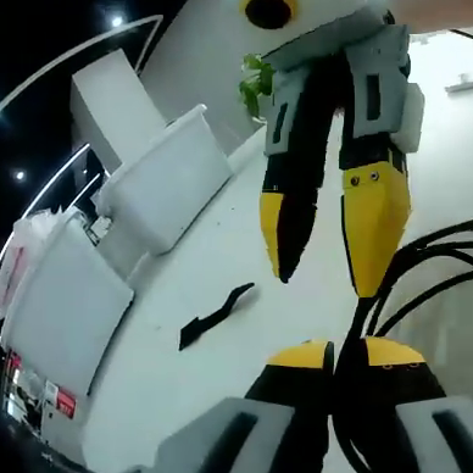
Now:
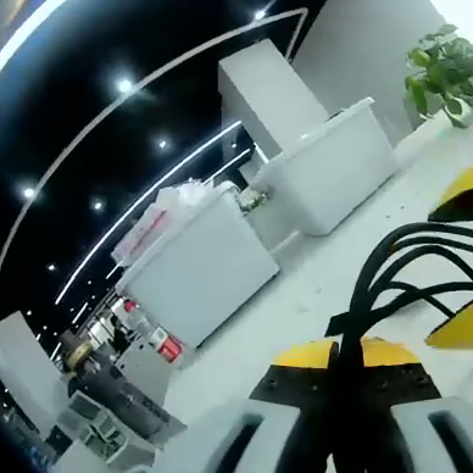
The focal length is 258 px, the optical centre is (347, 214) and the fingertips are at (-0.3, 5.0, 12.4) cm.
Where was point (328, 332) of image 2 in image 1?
[180, 346]
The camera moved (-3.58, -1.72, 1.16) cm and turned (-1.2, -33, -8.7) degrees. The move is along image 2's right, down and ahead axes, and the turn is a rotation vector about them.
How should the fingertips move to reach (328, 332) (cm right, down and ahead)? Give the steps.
Same point in image 1: (180, 346)
Lens distortion: too large to triangulate
Estimated depth ~ 29.8 cm
Right of the camera ~ -2.4 cm
Down from the camera ~ 14.7 cm
Offset = (right, down, depth) - fingertips = (-2.4, 14.7, 29.8) - (-0.3, 5.0, 12.4) = (-2.1, 9.7, 17.4) cm
Between the fingers? no
